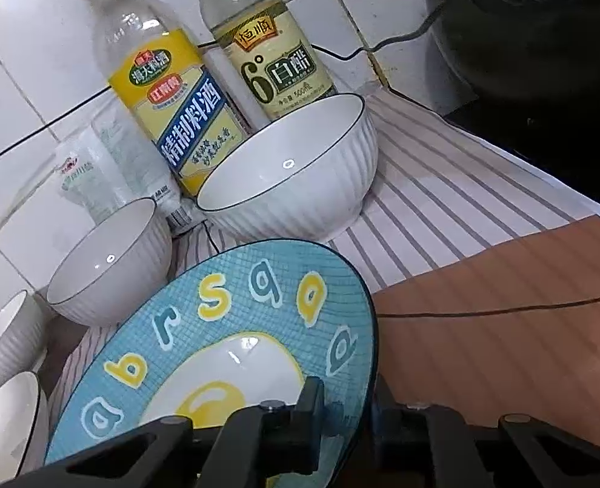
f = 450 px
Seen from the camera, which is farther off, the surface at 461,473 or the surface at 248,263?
The surface at 248,263.
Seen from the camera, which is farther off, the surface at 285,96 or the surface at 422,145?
The surface at 285,96.
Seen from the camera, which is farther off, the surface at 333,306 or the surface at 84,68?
The surface at 84,68.
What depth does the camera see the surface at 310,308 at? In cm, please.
19.8 centimetres.
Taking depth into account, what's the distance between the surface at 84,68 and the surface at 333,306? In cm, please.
35.0 centimetres.
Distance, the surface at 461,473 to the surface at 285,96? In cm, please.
33.5 centimetres.
